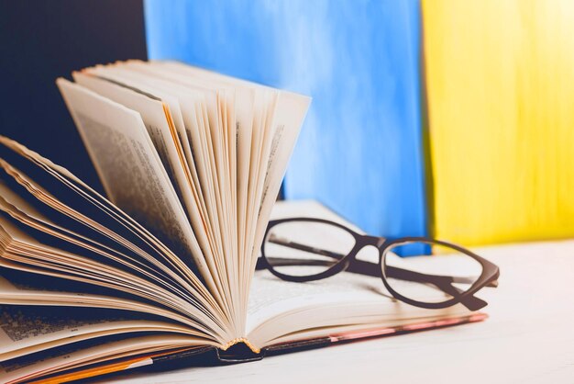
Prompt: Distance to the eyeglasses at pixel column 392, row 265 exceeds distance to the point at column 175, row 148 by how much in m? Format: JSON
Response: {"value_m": 0.09}

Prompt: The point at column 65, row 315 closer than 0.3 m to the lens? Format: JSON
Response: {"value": false}

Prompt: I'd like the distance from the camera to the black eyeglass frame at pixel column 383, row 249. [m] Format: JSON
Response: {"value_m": 0.50}

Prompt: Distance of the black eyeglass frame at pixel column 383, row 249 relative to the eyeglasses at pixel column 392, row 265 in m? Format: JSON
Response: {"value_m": 0.01}

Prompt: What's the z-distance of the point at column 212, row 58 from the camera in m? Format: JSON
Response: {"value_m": 0.64}

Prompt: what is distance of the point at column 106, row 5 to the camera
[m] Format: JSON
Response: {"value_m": 0.62}

